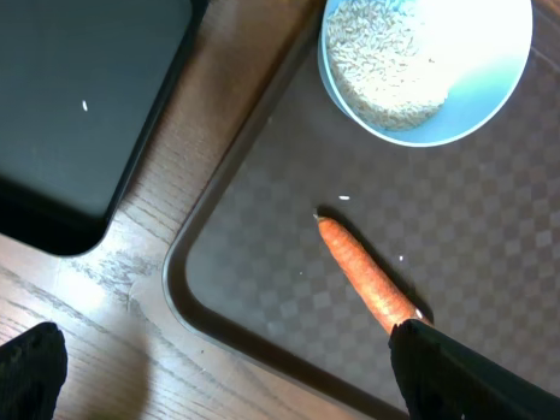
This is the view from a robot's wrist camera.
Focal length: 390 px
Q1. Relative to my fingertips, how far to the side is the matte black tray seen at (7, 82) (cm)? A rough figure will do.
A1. It comes to 14 cm left.

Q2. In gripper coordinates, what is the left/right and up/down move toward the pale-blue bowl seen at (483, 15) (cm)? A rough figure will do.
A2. It's 15 cm right and 7 cm up.

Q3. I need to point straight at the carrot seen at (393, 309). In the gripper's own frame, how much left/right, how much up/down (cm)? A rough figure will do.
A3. Go 11 cm right and 11 cm down.

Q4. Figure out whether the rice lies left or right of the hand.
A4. I'm going with right.

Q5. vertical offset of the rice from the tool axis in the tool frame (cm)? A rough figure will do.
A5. Jog 4 cm up.

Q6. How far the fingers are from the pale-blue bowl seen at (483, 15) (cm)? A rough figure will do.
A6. The gap is 25 cm.

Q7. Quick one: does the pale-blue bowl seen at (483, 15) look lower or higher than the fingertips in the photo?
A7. The pale-blue bowl seen at (483, 15) is higher in the photo.

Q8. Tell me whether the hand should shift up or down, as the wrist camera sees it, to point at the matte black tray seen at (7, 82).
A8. The answer is up.

